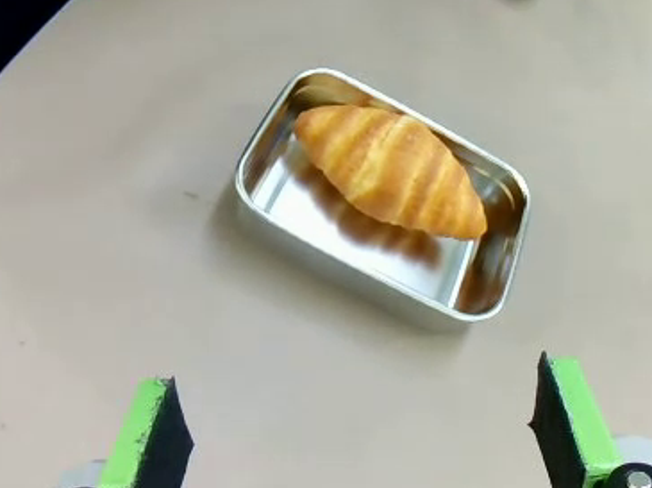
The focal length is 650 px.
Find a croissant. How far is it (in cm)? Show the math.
Position in the image: (393, 170)
Opposite edges: (303, 146), (472, 188)
Span in pixels = √((472 − 303)² + (188 − 146)²) = 174 px
Real span ≈ 11.9 cm
Depth = focal length × real span ÷ span in pixels = 650 × 11.9 ÷ 174 = 44.5 cm
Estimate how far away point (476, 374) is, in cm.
42.2
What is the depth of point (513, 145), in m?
0.534
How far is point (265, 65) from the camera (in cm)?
49.4
